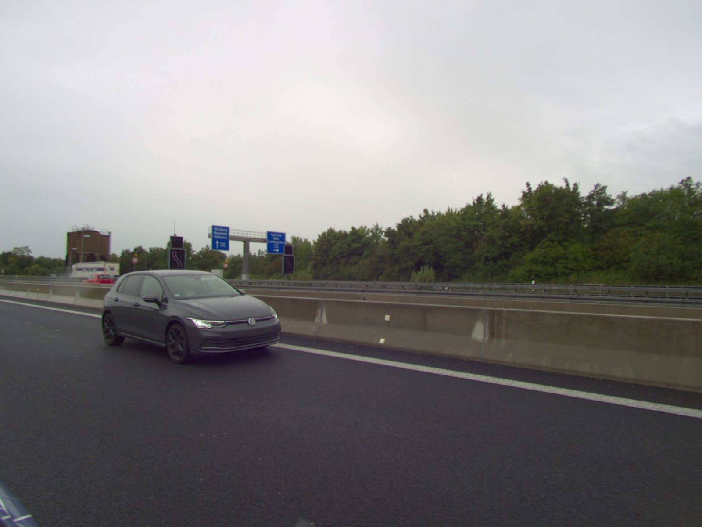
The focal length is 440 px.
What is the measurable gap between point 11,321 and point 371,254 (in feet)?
217

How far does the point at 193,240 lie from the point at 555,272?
39042mm

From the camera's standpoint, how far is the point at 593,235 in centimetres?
4839

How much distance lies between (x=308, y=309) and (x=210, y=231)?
55693 millimetres

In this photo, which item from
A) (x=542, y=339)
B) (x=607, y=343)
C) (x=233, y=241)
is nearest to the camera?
(x=607, y=343)

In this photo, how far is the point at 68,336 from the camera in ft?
33.0

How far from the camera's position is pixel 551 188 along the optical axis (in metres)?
52.2

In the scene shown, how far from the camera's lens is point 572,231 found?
162ft

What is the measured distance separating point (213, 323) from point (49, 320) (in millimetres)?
9169

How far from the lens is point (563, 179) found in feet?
172

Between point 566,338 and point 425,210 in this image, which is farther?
point 425,210

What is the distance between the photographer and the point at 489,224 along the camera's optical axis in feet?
184

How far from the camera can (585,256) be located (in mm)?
47443

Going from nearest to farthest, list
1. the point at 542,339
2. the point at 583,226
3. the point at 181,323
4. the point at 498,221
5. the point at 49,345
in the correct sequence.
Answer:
the point at 542,339, the point at 181,323, the point at 49,345, the point at 583,226, the point at 498,221

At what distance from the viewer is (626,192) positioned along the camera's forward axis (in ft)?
181

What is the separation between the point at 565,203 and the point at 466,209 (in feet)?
47.5

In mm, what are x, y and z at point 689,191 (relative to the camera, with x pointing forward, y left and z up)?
(42918, -32154, 6654)

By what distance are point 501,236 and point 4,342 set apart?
5122 cm

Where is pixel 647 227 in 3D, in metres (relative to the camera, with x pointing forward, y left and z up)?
(47.51, -31.31, 3.71)

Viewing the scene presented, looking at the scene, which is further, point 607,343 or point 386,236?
point 386,236

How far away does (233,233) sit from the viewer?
66023 mm

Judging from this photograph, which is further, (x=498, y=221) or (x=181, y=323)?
(x=498, y=221)

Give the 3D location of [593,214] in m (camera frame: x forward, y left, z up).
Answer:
(48.13, -26.09, 5.06)
